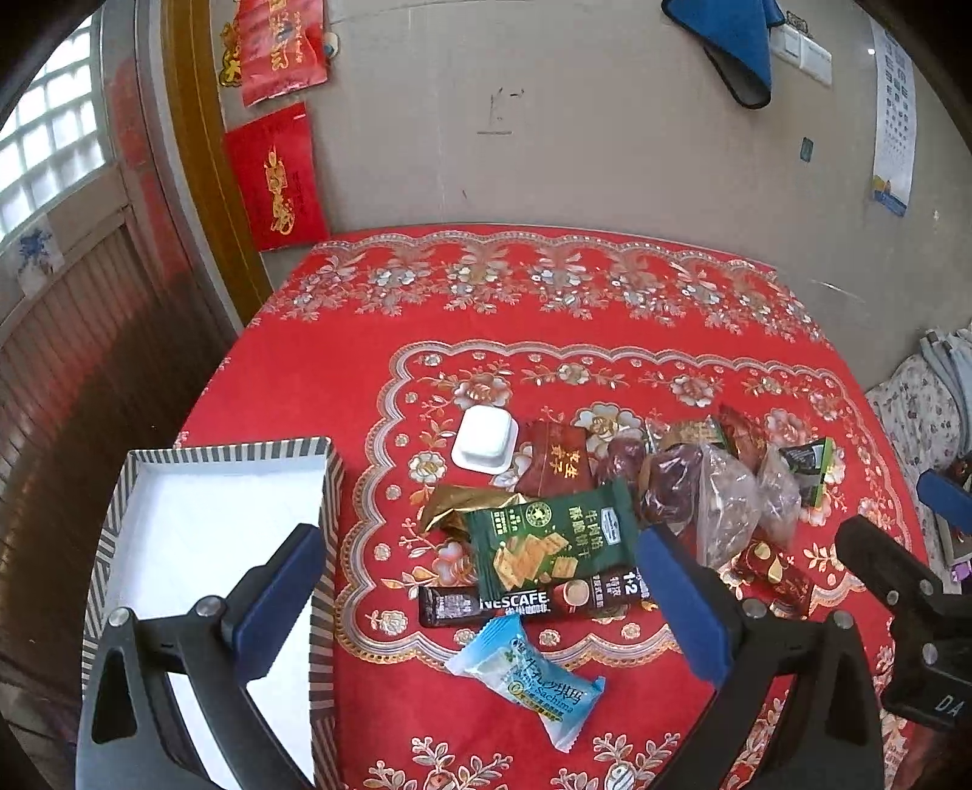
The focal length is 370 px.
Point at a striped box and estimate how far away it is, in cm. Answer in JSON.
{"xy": [230, 451], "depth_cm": 23.4}
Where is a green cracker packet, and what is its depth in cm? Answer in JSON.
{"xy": [545, 540], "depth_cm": 19.5}
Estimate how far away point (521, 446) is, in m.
0.28
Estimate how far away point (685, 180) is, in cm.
44.8
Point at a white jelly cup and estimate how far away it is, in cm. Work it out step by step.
Pixel: (484, 439)
Opposite edges: (477, 471), (493, 407)
Span in pixels = sqrt((493 - 477)^2 + (471 - 407)^2) = 66 px
Real span ≈ 4.9 cm
Depth = focal length * real span / span in pixels = 370 * 4.9 / 66 = 27.5 cm
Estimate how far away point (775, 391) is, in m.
0.31
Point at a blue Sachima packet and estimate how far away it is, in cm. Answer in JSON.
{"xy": [530, 675], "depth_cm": 15.3}
